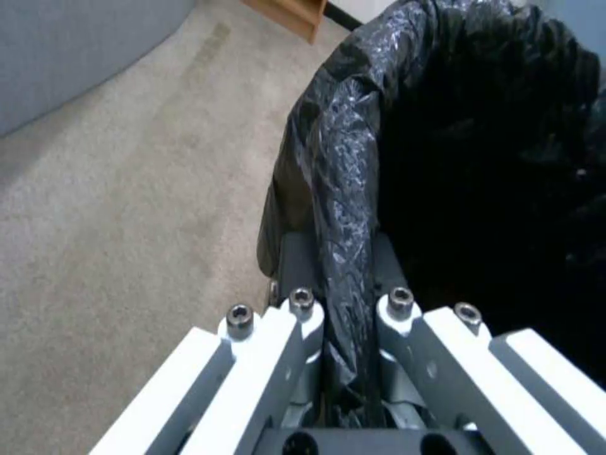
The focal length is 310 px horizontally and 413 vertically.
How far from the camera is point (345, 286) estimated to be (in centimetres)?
8.5

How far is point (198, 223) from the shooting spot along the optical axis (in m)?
0.566

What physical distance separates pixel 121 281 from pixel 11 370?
138mm

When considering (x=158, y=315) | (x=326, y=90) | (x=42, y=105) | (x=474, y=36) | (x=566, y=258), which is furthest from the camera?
(x=42, y=105)

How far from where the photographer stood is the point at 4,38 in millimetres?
432

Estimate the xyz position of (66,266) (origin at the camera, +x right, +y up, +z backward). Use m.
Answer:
(-0.341, -0.044, -0.436)

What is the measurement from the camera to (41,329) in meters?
0.388

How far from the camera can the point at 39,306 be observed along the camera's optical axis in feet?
1.310

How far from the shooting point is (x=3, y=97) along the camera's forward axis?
1.516 ft

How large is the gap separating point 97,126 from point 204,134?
0.205m

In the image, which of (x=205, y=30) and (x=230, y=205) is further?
(x=205, y=30)

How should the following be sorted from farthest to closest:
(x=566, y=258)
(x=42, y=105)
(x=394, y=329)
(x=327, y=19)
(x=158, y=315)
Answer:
1. (x=327, y=19)
2. (x=42, y=105)
3. (x=158, y=315)
4. (x=566, y=258)
5. (x=394, y=329)

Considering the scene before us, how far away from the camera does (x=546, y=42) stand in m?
0.155

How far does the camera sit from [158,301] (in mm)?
466

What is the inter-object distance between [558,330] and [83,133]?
70.4 centimetres

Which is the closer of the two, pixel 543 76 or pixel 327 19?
pixel 543 76

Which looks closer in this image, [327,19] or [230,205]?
[230,205]

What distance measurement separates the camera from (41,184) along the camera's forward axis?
1.580ft

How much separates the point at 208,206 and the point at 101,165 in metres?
0.190

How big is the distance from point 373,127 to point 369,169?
1.4 centimetres

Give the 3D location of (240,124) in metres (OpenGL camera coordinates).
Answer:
(-0.159, 0.190, -0.767)

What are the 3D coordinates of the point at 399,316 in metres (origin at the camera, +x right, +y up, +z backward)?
(0.025, -0.018, -0.080)

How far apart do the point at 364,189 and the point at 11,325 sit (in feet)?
1.589
